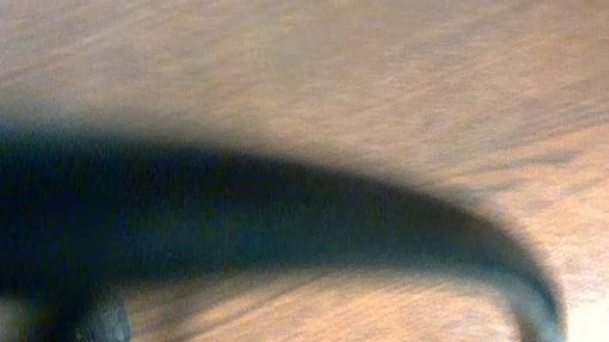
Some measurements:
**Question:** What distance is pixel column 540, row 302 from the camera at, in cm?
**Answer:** 25.4 cm

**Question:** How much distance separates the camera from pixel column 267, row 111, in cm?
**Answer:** 30.4 cm

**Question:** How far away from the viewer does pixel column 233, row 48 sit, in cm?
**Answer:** 31.8 cm

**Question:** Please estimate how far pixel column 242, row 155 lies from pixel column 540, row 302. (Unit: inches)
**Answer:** 6.5 in

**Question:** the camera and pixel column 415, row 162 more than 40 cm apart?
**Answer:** no

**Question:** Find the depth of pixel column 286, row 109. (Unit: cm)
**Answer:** 30.2 cm

